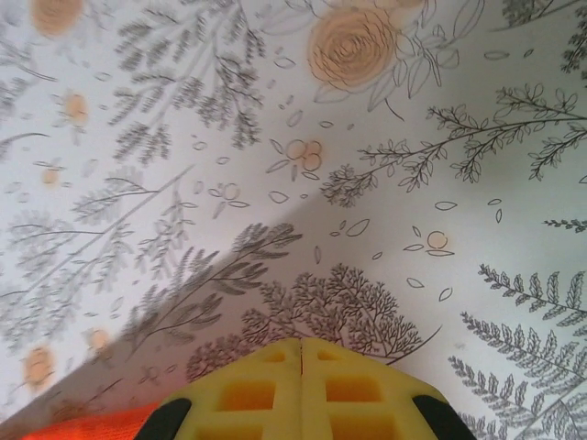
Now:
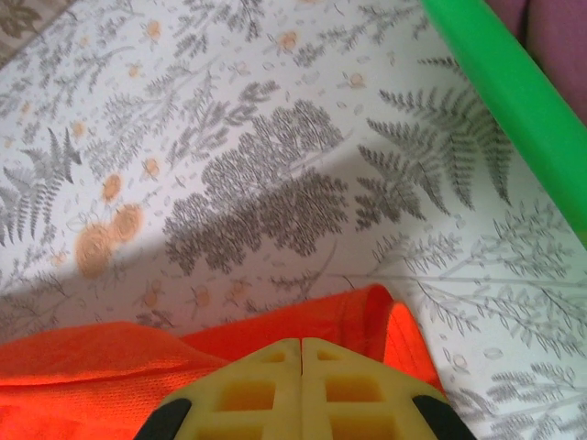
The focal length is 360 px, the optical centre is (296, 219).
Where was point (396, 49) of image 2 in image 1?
[504, 195]
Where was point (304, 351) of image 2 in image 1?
on the gripper
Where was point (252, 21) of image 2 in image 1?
[242, 113]
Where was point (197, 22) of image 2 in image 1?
[147, 103]
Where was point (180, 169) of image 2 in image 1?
[148, 354]
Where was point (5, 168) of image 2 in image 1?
out of view
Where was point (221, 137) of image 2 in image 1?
[211, 312]
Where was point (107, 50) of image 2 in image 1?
[3, 134]
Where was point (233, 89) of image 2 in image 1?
[222, 230]
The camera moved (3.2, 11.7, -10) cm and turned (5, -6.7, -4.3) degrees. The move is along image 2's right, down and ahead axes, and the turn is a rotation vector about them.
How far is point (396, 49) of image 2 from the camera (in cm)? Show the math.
Same point in image 1: (504, 195)
Lens distortion: small
Corrected for the turn = (504, 195) rotated by (-5, 6.7, 4.3) degrees = (565, 244)
Shift in y = 244 - 49 = 195 px
Pixels from centre = 244 - 219 = 25 px
Depth = (focal length * move down - pixels from centre * move ahead) / shift = (360 * 11.7 - 25 * (-10)) / 195 = (4212 - (-250)) / 195 = 4462 / 195 = 22.9 cm
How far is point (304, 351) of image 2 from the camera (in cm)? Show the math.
Same point in image 1: it moves with the camera, so can't triangulate
Estimated depth ≈ 8.2 cm
